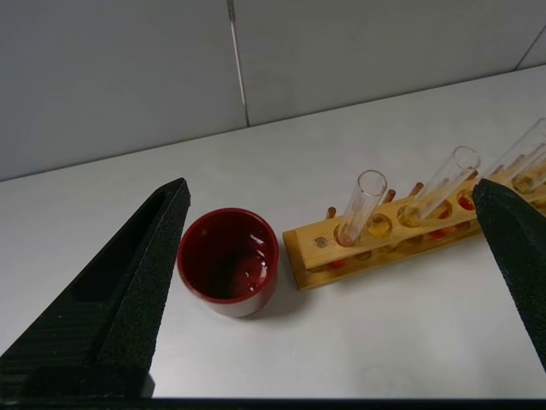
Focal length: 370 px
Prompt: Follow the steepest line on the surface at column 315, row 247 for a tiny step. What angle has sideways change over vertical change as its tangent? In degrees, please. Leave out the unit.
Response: 86

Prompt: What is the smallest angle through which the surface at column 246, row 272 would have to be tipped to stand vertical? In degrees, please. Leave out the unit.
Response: 77

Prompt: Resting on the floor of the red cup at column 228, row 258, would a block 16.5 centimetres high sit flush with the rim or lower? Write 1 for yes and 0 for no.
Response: 0

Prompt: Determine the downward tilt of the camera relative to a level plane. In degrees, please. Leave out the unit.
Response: 64

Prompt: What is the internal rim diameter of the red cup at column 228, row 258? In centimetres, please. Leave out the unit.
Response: 7.3

